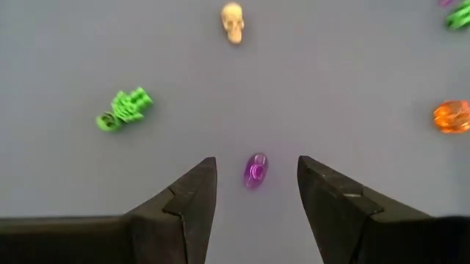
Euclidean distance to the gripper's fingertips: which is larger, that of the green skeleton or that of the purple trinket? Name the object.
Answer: The green skeleton.
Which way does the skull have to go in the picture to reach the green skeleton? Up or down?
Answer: Down.
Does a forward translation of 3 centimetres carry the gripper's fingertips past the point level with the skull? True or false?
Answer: False.
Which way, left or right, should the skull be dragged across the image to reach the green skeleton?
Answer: Left.
